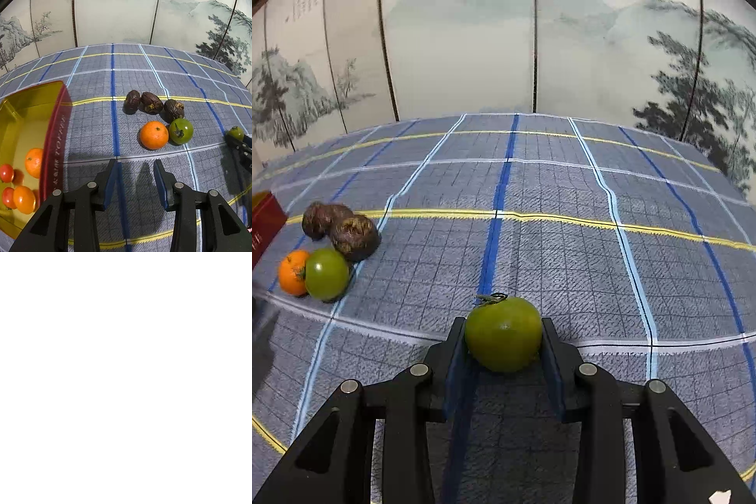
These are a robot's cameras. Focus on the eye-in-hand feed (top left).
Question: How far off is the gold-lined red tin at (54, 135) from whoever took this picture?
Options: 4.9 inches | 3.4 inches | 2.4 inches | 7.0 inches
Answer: 4.9 inches

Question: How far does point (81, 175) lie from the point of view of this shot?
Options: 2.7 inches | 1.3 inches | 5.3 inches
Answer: 5.3 inches

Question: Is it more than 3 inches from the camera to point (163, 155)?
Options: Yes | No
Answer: Yes

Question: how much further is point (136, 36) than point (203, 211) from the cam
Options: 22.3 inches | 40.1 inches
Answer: 22.3 inches

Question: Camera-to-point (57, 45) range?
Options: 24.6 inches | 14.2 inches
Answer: 24.6 inches

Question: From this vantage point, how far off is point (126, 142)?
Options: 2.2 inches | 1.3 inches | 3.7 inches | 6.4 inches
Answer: 6.4 inches

